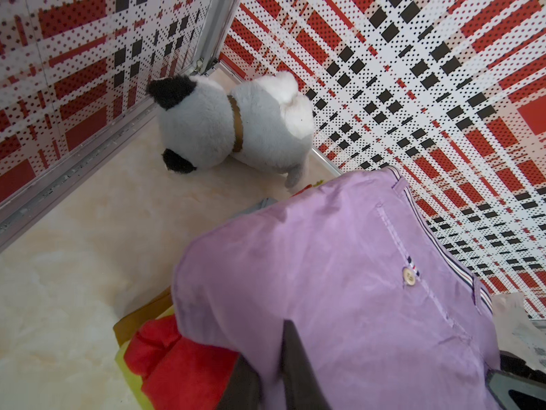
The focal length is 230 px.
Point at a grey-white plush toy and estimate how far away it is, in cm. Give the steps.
Location: (233, 127)
Edges: (160, 134), (313, 129)
Span in pixels = sqrt((313 - 160)**2 + (134 - 129)**2) = 153 px
Actual span ~ 22.5 cm
Distance from the camera = focal length * actual span / span in pixels = 230 * 22.5 / 153 = 33.8 cm
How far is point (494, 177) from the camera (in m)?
0.50
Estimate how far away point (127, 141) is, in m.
0.33
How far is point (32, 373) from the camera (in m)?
0.20
